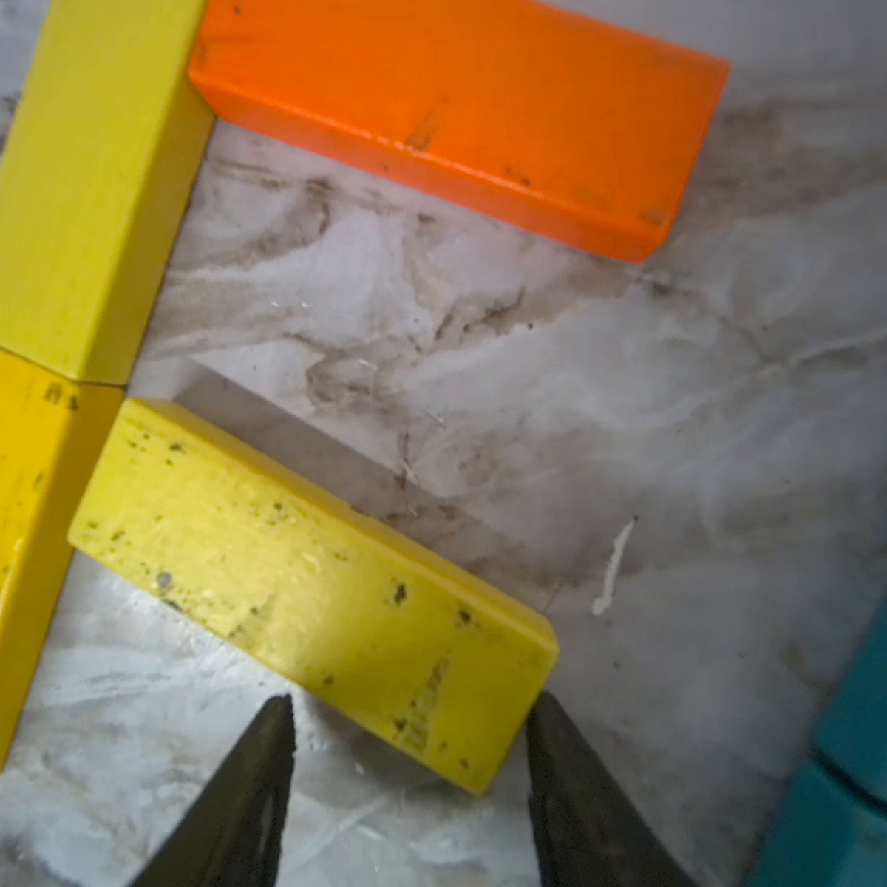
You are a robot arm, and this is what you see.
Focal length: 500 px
horizontal and vertical TCP correction for the orange block at (513, 106): 16 mm to the right and 98 mm up.
forward distance from the jaw tips along the gripper's axis to the orange block at (513, 106): 37 mm.
end effector tip to the long yellow block at (114, 121) distance: 119 mm.
